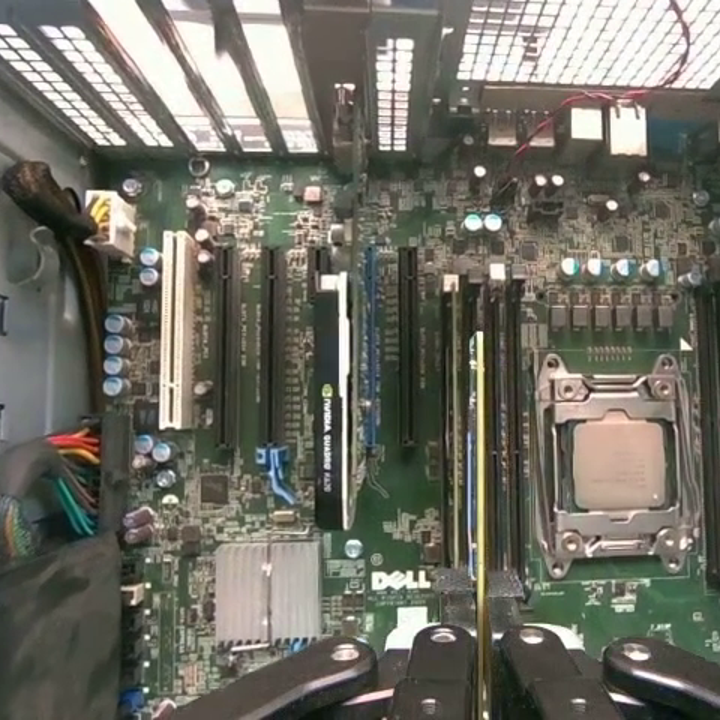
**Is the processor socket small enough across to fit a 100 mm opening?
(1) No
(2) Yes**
(2) Yes

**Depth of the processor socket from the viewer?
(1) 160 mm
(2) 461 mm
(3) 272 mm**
(3) 272 mm

